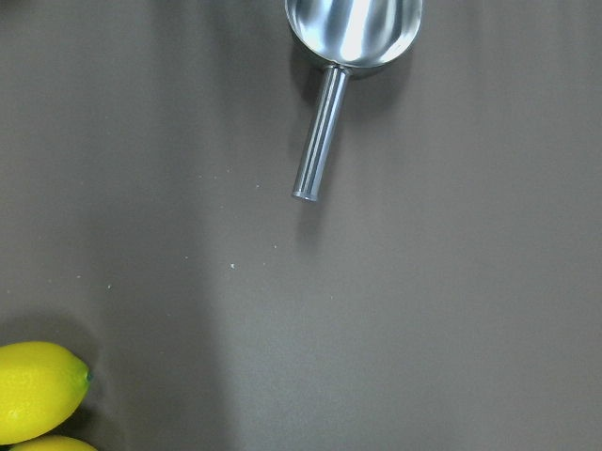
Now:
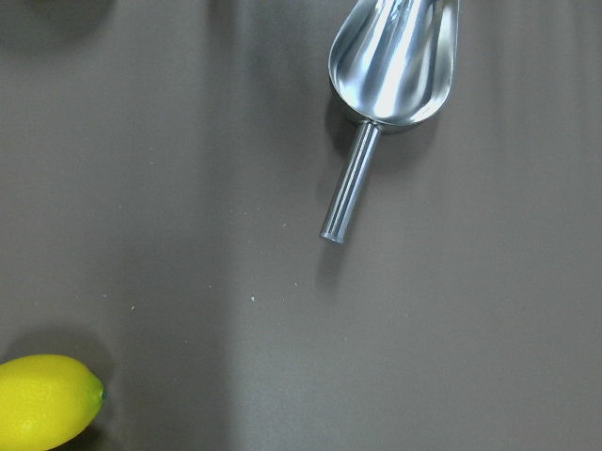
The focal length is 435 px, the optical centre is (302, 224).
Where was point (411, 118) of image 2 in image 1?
[381, 59]
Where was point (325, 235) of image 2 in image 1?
[298, 194]
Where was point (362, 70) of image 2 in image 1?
[324, 10]
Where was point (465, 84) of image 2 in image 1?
[437, 15]
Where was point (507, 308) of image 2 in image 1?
[494, 250]
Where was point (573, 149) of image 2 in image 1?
[555, 78]
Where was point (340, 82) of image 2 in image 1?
[301, 25]
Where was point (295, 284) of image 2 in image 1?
[275, 246]
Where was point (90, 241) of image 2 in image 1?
[55, 221]
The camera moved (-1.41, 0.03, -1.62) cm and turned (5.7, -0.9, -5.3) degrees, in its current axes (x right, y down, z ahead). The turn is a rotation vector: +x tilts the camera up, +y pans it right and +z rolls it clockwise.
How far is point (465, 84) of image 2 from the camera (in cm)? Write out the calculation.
In image 1: (437, 15)
Lens distortion: small
Without the rotation = (437, 15) rotated by (-5.7, 0.9, 5.3) degrees = (455, 78)
Shift in x = 455 - 465 = -10 px
Pixels from centre = 455 - 302 = 153 px
Depth = (focal length * move right - pixels from centre * move ahead) / shift = (435 * (-1.41) - 153 * (-1.62)) / (-10) = (-613.35 - (-247.86)) / (-10) = -365.49 / (-10) = 36.5 cm
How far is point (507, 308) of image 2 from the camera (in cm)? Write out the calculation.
In image 1: (494, 250)
Lens distortion: small
Without the rotation = (494, 250) rotated by (-5.7, 0.9, 5.3) degrees = (499, 313)
Shift in x = 499 - 507 = -8 px, too small to triangulate
Depth by eye ~ 36.7 cm
